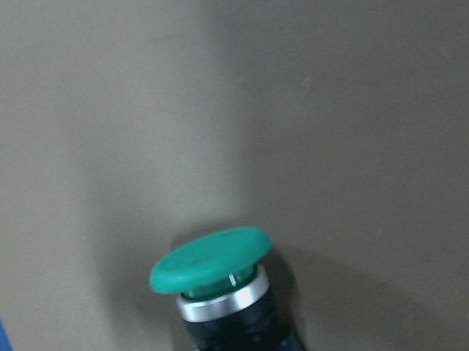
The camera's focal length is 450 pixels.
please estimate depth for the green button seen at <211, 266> 12.4 cm from the camera.
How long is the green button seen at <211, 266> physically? Probably 3.7 cm.
